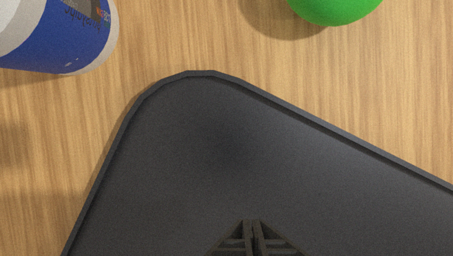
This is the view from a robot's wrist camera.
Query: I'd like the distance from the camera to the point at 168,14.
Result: approximately 19.4 cm
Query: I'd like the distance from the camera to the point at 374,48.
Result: approximately 19.8 cm
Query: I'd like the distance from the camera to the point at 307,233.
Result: approximately 20.7 cm
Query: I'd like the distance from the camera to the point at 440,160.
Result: approximately 20.6 cm
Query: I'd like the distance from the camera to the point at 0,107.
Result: approximately 19.8 cm
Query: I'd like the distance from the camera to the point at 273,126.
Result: approximately 19.9 cm
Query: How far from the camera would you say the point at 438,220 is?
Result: approximately 20.7 cm
